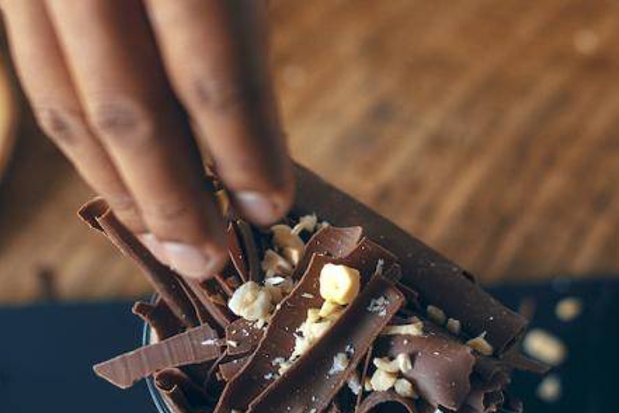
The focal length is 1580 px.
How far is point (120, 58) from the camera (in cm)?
35.5
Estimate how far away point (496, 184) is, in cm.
59.6
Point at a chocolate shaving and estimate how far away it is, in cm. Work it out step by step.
Pixel: (413, 260)
Endpoints: (295, 173), (517, 336)
Size in pixels = √((517 − 295)² + (336 − 173)²) = 275 px
True size ≈ 7.7 cm
Distance = focal length × true size / size in pixels = 1580 × 7.7 / 275 = 44.2 cm
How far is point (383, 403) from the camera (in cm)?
42.0
